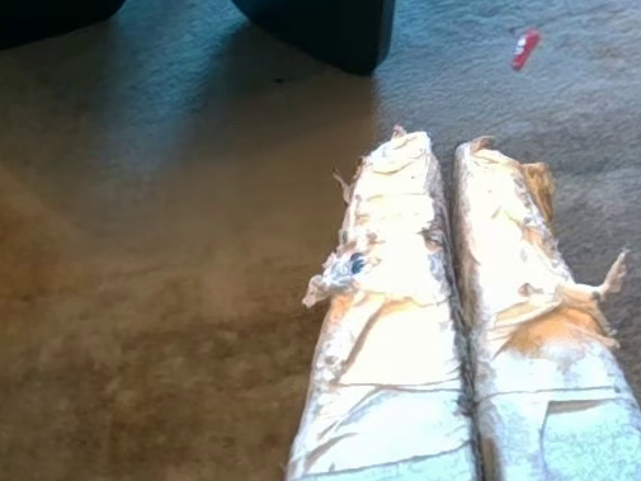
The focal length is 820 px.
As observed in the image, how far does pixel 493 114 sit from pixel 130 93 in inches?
17.28

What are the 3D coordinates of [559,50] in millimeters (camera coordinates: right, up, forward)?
(288, 230, 955)

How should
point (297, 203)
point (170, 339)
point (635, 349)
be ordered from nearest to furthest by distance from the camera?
point (635, 349) → point (170, 339) → point (297, 203)

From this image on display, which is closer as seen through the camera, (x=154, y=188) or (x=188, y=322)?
(x=188, y=322)

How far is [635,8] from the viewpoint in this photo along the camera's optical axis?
3.206ft

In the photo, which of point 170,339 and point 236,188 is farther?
point 236,188

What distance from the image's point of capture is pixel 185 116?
0.968 metres

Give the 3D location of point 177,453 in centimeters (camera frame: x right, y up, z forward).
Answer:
(-12.9, -19.3, 74.8)

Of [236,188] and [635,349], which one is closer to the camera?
[635,349]

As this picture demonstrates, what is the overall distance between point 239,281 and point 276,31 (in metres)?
0.354

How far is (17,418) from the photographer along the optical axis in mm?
786

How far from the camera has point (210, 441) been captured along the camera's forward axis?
0.751m

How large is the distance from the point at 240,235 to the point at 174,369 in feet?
0.521

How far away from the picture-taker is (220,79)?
992mm

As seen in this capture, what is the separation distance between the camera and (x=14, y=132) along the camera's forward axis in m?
0.985

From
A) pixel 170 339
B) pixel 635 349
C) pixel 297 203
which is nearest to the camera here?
pixel 635 349

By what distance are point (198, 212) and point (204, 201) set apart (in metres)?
0.016

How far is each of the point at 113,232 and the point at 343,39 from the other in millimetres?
335

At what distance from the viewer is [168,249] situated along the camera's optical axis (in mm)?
868

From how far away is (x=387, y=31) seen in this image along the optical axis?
886 millimetres

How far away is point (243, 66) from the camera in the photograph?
3.282 feet

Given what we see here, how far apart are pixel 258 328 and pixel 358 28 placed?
13.63 inches

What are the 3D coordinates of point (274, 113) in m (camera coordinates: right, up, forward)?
(-0.054, 0.148, 0.953)
